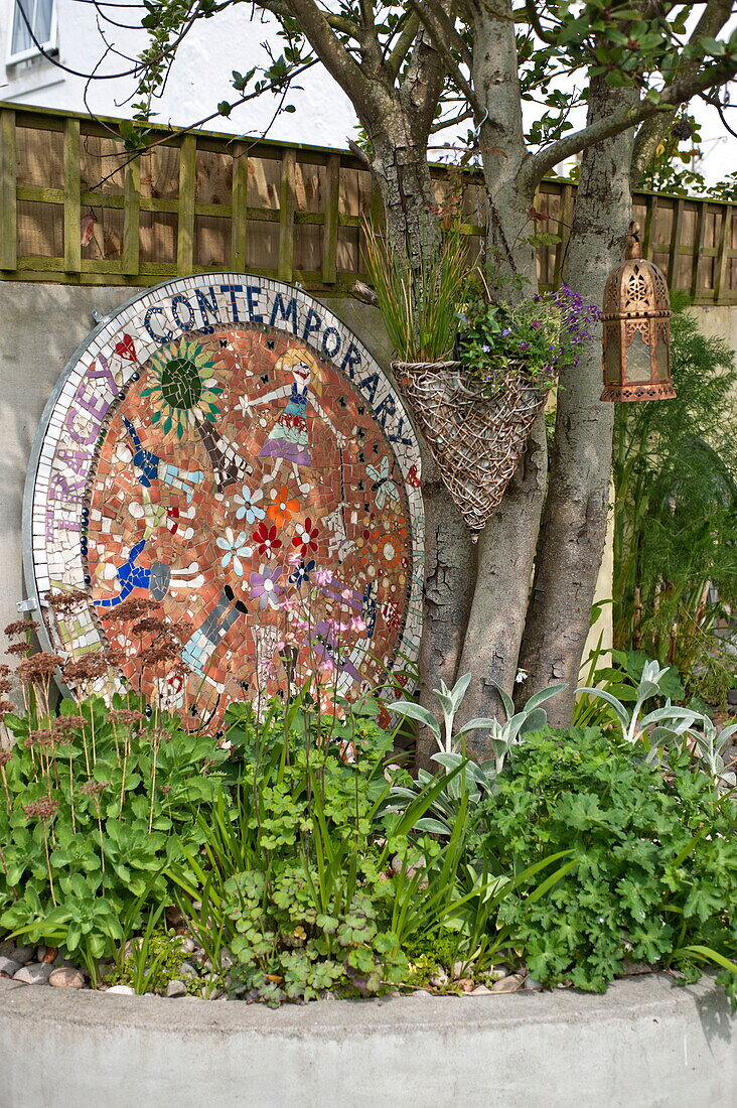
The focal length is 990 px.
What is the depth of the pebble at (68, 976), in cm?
255.3
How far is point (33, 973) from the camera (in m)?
2.589
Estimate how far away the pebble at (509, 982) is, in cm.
260.5
